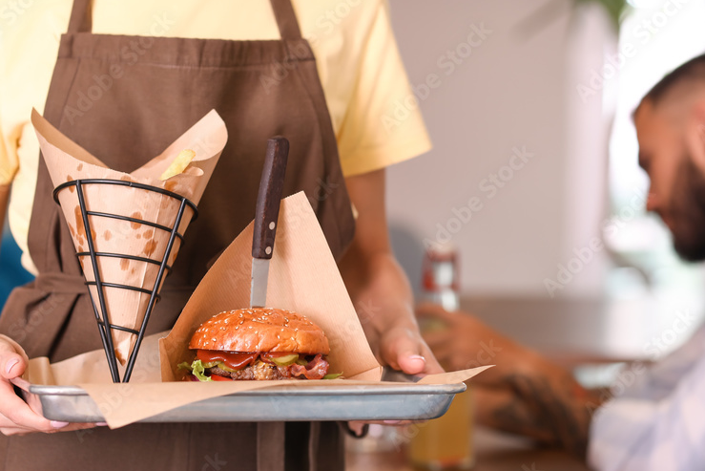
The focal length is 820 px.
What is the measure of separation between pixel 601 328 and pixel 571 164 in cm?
133

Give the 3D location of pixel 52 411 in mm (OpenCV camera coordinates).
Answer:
(-227, 133, 626)

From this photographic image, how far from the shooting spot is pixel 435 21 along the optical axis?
383cm

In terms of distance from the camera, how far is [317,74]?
3.06ft

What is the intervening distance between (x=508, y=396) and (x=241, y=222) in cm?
81

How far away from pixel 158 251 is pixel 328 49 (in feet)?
1.16

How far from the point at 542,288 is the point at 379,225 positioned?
118 inches

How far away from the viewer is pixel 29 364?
77 cm

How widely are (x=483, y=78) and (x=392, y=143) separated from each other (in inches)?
115

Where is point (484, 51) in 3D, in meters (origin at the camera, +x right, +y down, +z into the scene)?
(0.62, -0.87, 3.83)

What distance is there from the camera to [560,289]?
3957mm

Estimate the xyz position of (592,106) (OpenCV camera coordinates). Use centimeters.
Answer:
(115, -62, 388)

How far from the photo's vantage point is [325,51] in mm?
950

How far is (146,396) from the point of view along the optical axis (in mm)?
603

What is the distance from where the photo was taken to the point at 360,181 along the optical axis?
3.47 ft

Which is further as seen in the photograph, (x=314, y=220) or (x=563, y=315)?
(x=563, y=315)

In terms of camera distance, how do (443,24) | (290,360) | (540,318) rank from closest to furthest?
(290,360) < (540,318) < (443,24)

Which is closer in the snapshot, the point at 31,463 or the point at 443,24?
the point at 31,463

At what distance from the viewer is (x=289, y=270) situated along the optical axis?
2.78 ft

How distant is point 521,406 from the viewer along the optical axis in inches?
59.1

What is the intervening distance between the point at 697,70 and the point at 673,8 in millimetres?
2392

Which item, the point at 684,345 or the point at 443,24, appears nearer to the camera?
the point at 684,345

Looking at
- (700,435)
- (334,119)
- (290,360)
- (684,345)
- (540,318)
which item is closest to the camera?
(290,360)
